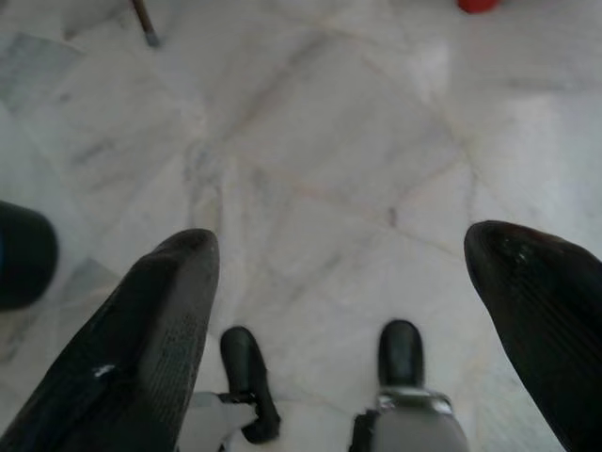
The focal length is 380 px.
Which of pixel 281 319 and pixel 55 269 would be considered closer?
pixel 281 319

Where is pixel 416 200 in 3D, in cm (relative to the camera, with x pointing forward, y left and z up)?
(64.6, -19.4, 4.5)

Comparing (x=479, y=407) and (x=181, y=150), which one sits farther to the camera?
(x=181, y=150)

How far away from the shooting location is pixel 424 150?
657 mm

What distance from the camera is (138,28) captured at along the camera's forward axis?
868 mm

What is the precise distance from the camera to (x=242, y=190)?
724 millimetres

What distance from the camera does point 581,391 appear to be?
0.208ft

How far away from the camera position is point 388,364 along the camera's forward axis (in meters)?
0.589

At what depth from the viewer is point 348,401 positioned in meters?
0.622

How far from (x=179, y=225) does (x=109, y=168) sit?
0.765 ft

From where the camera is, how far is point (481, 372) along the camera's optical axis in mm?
578

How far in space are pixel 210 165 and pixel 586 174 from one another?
64.7cm

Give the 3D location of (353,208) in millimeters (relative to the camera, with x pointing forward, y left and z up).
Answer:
(668, -91, 31)

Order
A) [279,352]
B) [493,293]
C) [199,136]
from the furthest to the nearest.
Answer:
[199,136] > [279,352] > [493,293]

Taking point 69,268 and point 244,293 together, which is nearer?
point 244,293

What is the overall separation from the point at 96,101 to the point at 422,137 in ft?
2.350

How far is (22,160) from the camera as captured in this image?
0.888 metres

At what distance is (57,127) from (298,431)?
2.723 ft

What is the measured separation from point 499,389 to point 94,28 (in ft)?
3.609

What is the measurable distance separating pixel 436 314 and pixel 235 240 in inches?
14.53

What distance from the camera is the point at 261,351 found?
0.667 meters

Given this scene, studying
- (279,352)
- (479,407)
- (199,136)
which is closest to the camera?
(479,407)

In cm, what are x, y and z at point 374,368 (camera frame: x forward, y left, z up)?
(61.9, -11.9, -22.9)
